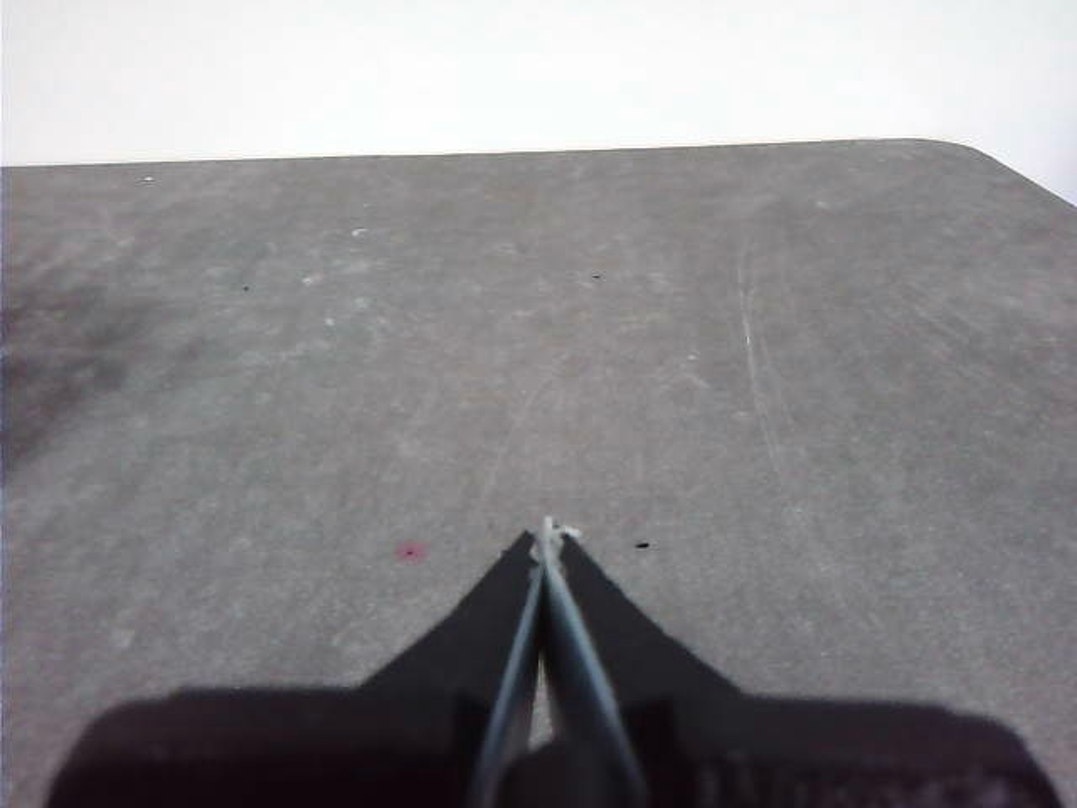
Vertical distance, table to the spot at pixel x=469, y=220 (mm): 0
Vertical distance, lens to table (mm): 214
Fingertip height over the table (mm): 117
